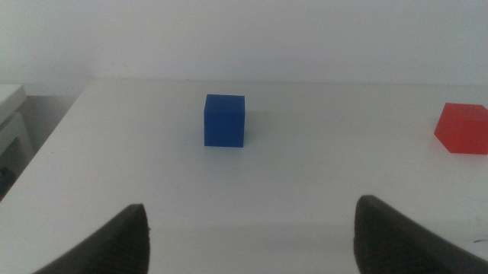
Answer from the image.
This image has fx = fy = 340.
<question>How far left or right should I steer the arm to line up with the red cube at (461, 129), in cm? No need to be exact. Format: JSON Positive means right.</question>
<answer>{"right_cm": 27}</answer>
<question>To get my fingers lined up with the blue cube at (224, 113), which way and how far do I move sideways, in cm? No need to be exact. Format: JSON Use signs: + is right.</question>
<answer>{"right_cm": -3}</answer>
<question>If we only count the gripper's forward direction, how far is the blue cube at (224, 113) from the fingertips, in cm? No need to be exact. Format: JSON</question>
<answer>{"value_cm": 29}</answer>
